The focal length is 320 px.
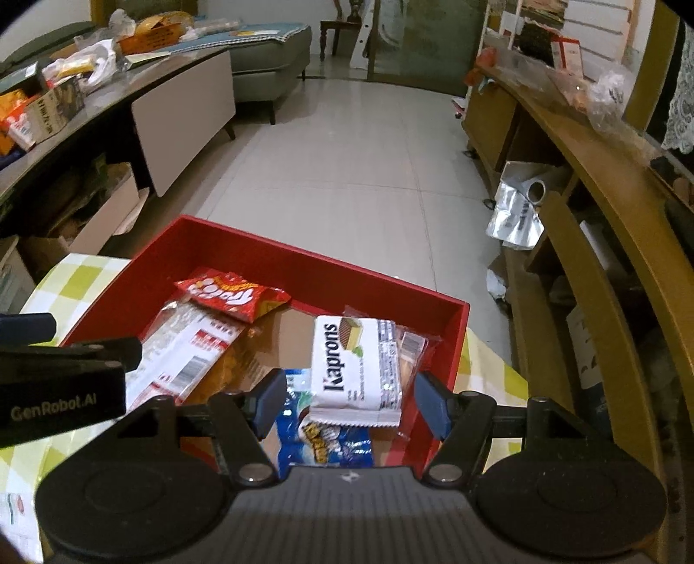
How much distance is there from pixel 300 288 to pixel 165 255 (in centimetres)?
13.9

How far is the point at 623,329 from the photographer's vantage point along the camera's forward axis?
25.7 centimetres

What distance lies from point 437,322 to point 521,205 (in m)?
0.509

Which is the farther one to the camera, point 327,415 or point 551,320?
point 551,320

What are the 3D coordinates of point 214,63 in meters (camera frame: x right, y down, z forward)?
(-0.423, -0.750, 0.749)

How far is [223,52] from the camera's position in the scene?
2.555 ft

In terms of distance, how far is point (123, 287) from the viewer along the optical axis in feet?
0.771

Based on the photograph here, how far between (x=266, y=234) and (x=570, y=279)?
65.7 cm

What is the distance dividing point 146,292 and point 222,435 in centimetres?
25.9

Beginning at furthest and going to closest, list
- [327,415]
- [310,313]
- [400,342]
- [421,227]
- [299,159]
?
[299,159] → [421,227] → [310,313] → [400,342] → [327,415]

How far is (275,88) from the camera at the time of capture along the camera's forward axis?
1047 mm

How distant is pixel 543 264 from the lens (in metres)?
0.531

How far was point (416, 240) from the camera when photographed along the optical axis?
0.783 meters

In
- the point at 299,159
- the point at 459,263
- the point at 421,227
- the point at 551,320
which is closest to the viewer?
the point at 551,320

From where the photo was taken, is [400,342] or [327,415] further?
[400,342]

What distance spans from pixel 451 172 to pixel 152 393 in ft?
3.612

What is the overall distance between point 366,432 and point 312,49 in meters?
3.272

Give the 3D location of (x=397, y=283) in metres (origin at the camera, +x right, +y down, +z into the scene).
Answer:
(0.036, -0.014, 0.242)

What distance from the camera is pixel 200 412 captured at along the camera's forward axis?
0.271 feet

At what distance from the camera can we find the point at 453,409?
0.096 m

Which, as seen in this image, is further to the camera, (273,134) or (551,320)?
(273,134)

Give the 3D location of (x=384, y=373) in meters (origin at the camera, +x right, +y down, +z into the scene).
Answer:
(0.023, 0.045, 0.200)

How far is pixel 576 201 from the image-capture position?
1.342ft
